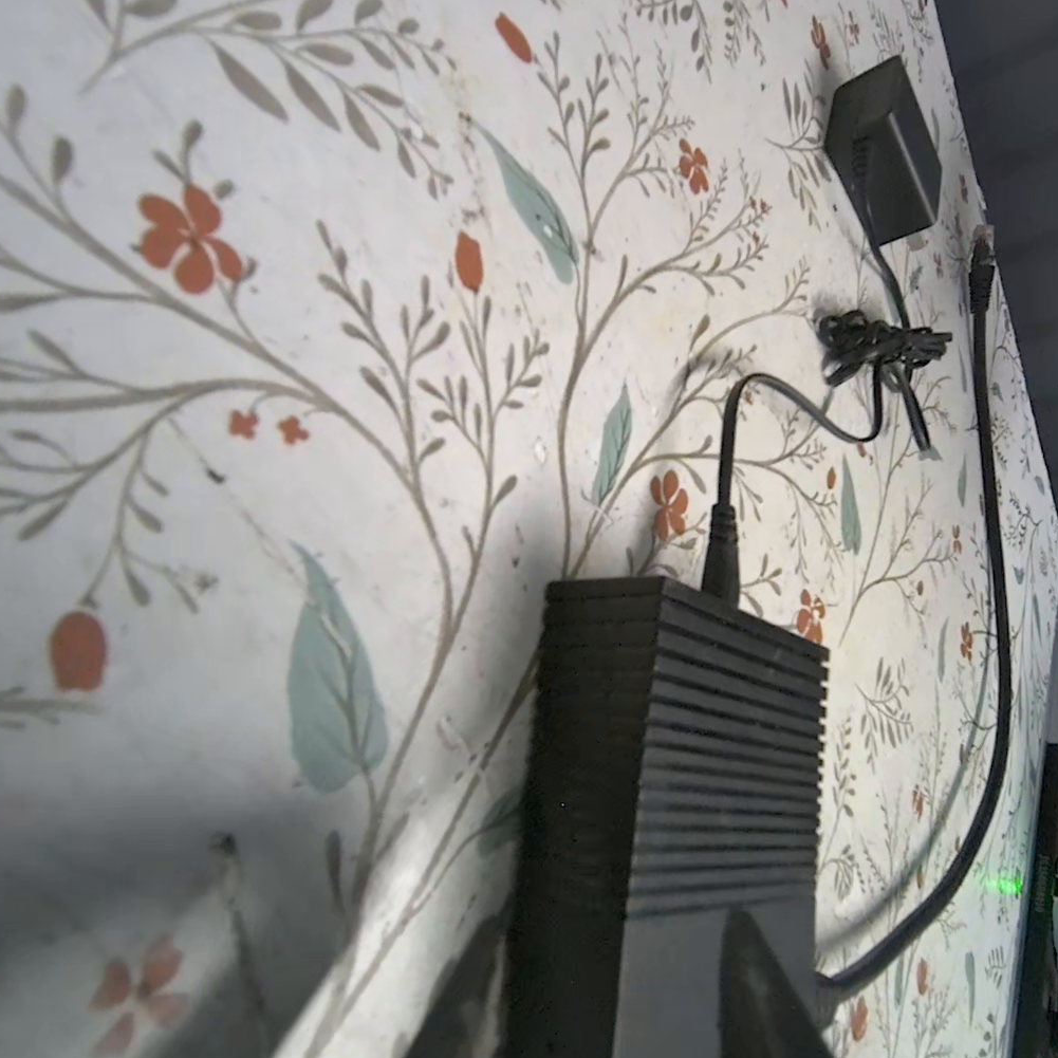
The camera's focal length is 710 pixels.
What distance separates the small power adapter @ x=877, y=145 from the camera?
From the viewpoint of this photo, the small power adapter @ x=877, y=145 is 25.7 centimetres away.
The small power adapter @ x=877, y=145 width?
For the small power adapter @ x=877, y=145, the width is 3.8 centimetres.
